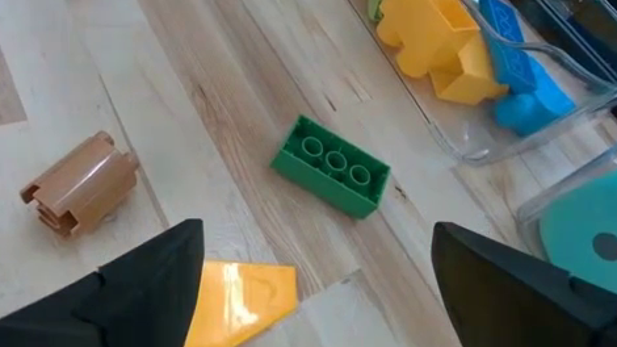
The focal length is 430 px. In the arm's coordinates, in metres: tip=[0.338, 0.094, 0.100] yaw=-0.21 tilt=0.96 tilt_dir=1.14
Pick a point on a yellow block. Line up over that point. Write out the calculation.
Yellow block: at (235, 301)
Where the gripper would land: (243, 313)
Error right in the image ≈ -0.004 m
Error up in the image ≈ 0.004 m
Image right, in the arm's axes = (cos(yaw), sin(yaw)) = (cos(-0.21), sin(-0.21)) = (0.978, -0.208)
Image up, in the arm's axes = (-sin(yaw), cos(yaw)) = (0.208, 0.978)
Move = error right × image right + error up × image up = -0.004 × (0.978, -0.208) + 0.004 × (0.208, 0.978) = (-0.003, 0.005) m
New position = tip + move = (0.338, 0.094) + (-0.003, 0.005) = (0.335, 0.099) m
Distance to move = √((-0.003)² + 0.005²) = 0.006 m
Already lined up (within 0.02 m)? 0.006 < 0.02, so yes
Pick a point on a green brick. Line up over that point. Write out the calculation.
Green brick: at (332, 166)
Where the gripper would land: (243, 313)
Error right in the image ≈ 0.055 m
Error up in the image ≈ 0.094 m
Image right, in the arm's axes = (cos(yaw), sin(yaw)) = (cos(-0.21), sin(-0.21)) = (0.978, -0.208)
Image up, in the arm's axes = (-sin(yaw), cos(yaw)) = (0.208, 0.978)
Move = error right × image right + error up × image up = 0.055 × (0.978, -0.208) + 0.094 × (0.208, 0.978) = (0.073, 0.080) m
New position = tip + move = (0.338, 0.094) + (0.073, 0.080) = (0.411, 0.174) m
Distance to move = √(0.073² + 0.080²) = 0.108 m
Already lined up (within 0.02 m)? 0.108 ≥ 0.02, so no
